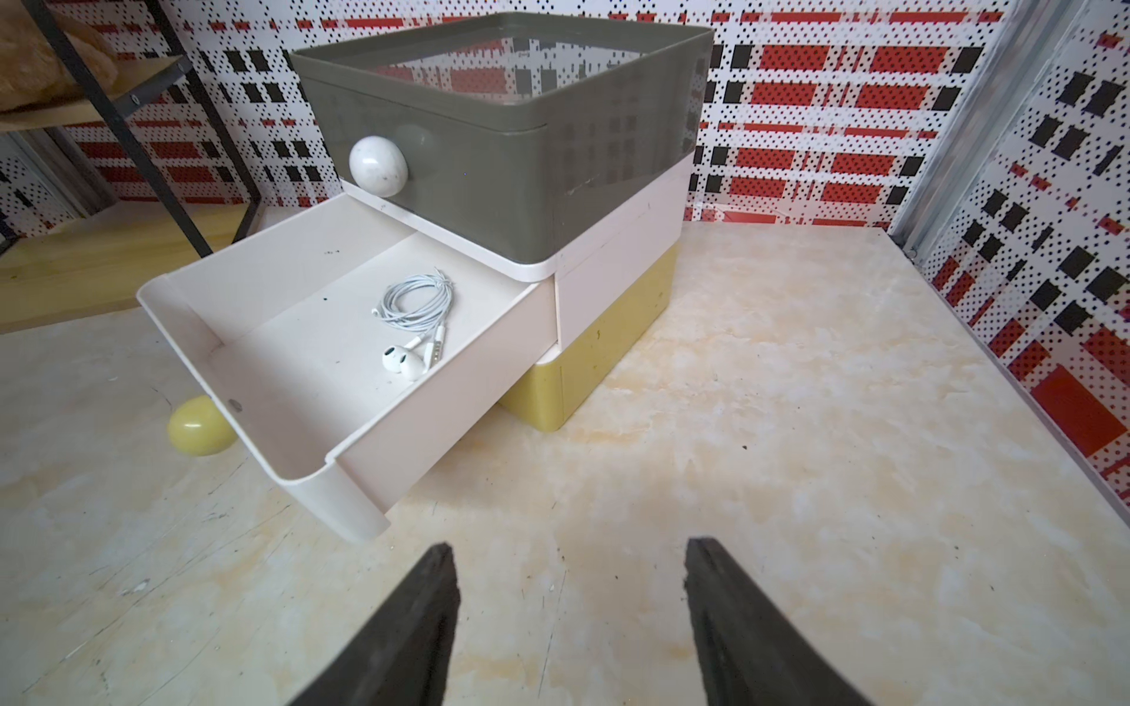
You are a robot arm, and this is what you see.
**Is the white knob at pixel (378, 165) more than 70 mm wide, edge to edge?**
No

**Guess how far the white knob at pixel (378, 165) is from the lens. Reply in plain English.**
The camera is 212 mm from the white knob at pixel (378, 165).

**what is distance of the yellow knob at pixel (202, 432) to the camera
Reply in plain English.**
It's roughly 197 mm from the lens.

